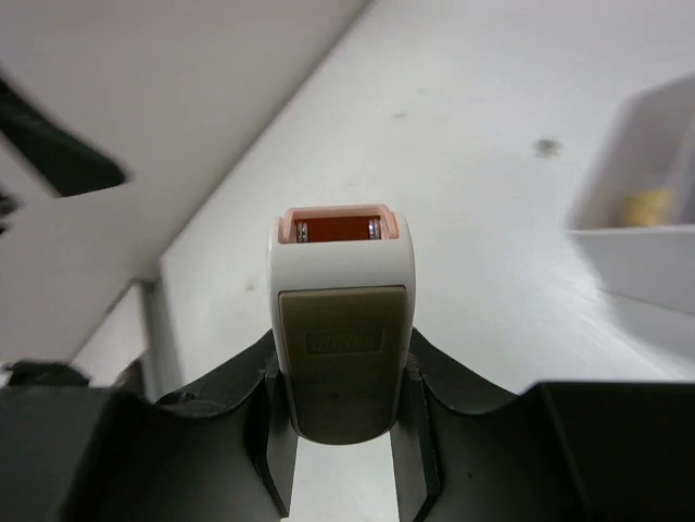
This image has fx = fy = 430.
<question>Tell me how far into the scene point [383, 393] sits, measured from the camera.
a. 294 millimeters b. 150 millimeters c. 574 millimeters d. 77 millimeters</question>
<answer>d</answer>
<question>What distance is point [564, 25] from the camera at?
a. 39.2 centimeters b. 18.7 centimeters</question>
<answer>a</answer>
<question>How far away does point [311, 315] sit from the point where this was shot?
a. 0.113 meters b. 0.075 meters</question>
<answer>b</answer>
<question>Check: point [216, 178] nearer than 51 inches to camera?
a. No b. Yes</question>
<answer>b</answer>
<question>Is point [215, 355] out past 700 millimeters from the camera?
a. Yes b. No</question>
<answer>b</answer>
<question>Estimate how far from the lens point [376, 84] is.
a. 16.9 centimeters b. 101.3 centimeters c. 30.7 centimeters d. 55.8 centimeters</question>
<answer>d</answer>
